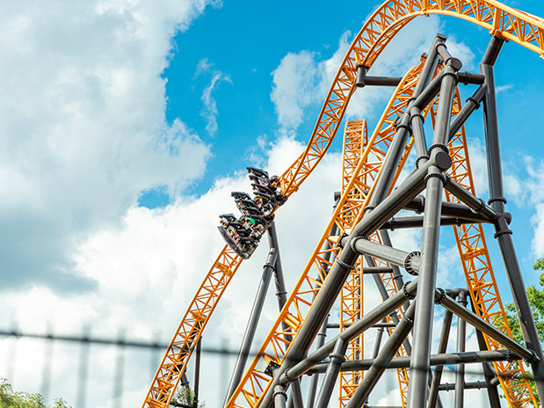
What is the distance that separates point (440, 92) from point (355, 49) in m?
8.65

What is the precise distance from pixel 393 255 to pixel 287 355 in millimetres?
2484

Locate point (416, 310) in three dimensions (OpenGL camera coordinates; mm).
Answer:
(1722, -1277, -8957)

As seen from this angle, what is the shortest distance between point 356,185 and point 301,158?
9842 millimetres

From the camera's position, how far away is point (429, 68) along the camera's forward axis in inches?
536

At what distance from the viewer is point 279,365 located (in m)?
12.4

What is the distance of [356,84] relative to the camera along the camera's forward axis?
735 inches

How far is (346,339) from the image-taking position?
10.9 meters

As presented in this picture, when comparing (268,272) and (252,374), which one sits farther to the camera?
(268,272)

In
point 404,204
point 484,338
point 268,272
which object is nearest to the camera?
point 404,204

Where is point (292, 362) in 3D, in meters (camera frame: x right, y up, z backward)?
(0.31, -2.45, -11.53)

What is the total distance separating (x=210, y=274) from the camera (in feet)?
84.5

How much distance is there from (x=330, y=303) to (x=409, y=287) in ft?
6.52

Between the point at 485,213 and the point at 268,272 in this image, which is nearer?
the point at 485,213

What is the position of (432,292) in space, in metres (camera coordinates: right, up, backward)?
(1.94, -1.06, -9.03)

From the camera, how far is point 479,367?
15.5 meters

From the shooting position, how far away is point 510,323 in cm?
2105

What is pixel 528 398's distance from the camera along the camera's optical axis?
14.4m

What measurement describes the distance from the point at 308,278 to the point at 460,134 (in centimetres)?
460

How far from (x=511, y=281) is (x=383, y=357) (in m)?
2.92

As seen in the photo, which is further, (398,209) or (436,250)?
(398,209)

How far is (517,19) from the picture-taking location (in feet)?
42.9

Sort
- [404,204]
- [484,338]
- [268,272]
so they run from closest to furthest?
[404,204], [484,338], [268,272]
